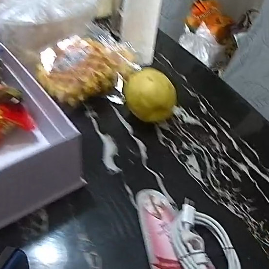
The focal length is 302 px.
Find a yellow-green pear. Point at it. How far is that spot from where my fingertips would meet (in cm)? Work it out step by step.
Where the fingertips would meet: at (149, 240), depth ≈ 13.1 cm
Yellow-green pear: at (151, 95), depth ≈ 29.4 cm
Ahead = object depth - fingertip depth = 29.4 - 13.1 = 16.3 cm
Right of the fingertips ≈ 0.2 cm
Down from the fingertips ≈ -10.1 cm
Distance = sqrt(ahead^2 + right^2 + down^2) = sqrt(16.3^2 + 0.2^2 + (-10.1)^2) = 19.2 cm
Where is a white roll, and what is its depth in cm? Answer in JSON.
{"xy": [143, 14], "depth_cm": 36.8}
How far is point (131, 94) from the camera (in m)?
0.301
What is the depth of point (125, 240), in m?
0.228
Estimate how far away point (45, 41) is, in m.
0.326
